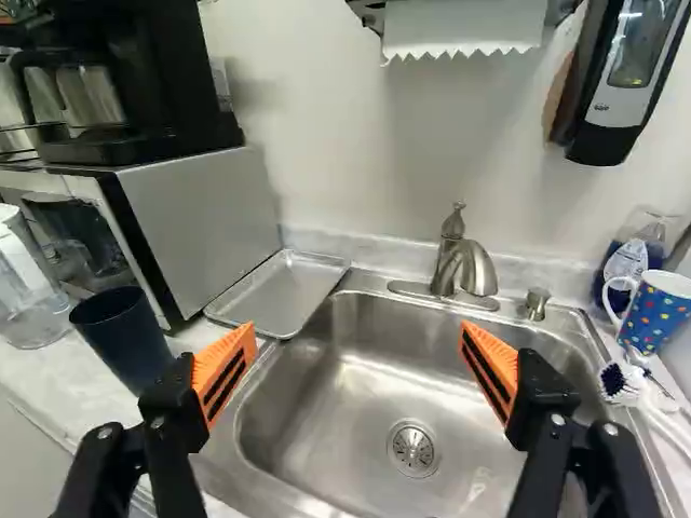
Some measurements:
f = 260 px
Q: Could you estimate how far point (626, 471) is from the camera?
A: 0.083m
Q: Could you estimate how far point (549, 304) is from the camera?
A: 0.582m
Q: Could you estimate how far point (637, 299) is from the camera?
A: 0.437m
